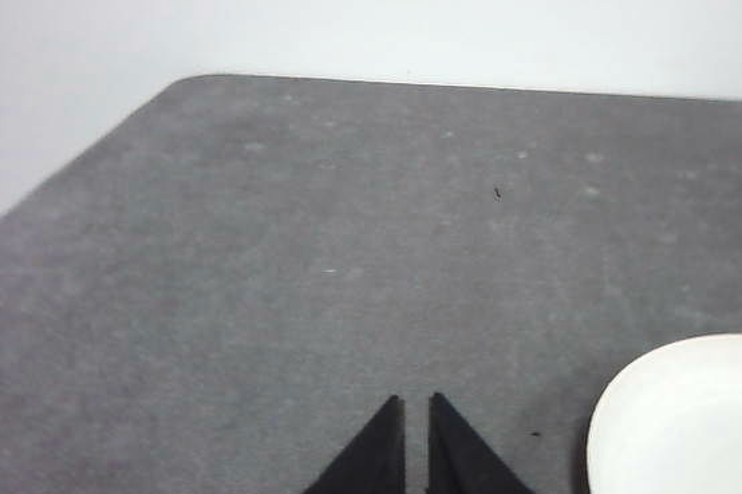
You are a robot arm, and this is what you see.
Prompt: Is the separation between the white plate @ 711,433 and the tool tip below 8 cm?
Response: no

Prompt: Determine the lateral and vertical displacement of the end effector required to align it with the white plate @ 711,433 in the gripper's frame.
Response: 13.3 cm right; 9.8 cm down

